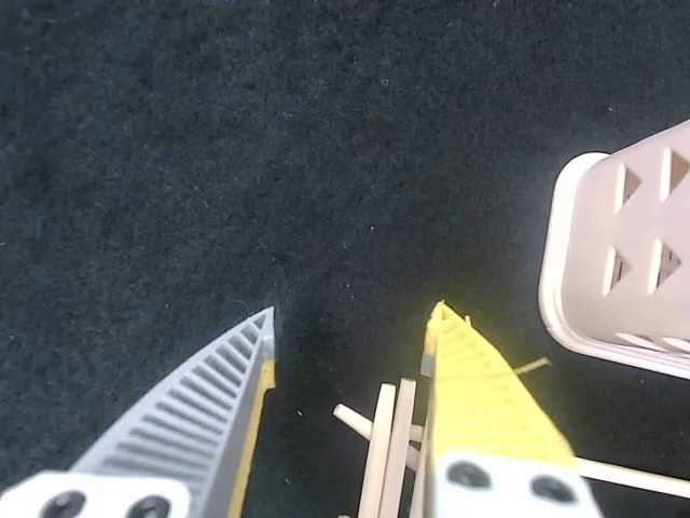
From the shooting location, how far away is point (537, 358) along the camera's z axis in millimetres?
164

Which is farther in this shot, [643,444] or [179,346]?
[643,444]

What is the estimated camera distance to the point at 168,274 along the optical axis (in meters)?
0.14

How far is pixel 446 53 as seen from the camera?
0.17 m

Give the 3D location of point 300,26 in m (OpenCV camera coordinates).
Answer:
(-0.011, -0.074, 0.162)

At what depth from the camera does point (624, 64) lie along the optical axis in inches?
7.39

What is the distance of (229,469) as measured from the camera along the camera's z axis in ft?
0.29

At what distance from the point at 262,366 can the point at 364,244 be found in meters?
0.06

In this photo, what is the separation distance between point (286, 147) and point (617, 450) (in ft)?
0.49

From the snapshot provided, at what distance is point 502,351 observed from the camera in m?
0.16

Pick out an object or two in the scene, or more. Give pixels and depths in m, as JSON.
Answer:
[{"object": "basket", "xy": [620, 270], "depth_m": 0.134}]

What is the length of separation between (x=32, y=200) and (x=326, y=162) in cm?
8.5

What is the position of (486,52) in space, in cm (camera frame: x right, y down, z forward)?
(5.5, -7.1, 17.5)

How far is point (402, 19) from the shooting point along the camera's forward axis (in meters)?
0.17

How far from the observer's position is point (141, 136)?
0.15 metres

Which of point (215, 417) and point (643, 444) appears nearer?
point (215, 417)

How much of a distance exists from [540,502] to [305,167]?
113 mm

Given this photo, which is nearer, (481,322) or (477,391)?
(477,391)
